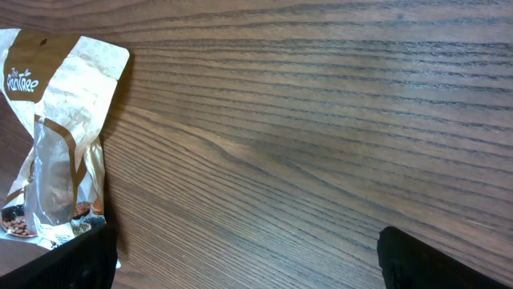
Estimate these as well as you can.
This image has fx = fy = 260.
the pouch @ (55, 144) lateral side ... left
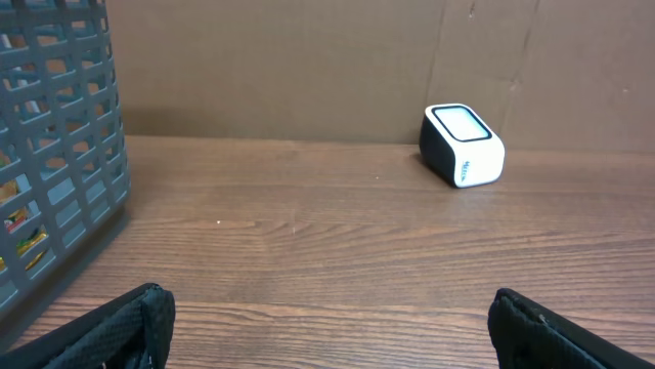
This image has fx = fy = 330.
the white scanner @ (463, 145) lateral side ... right
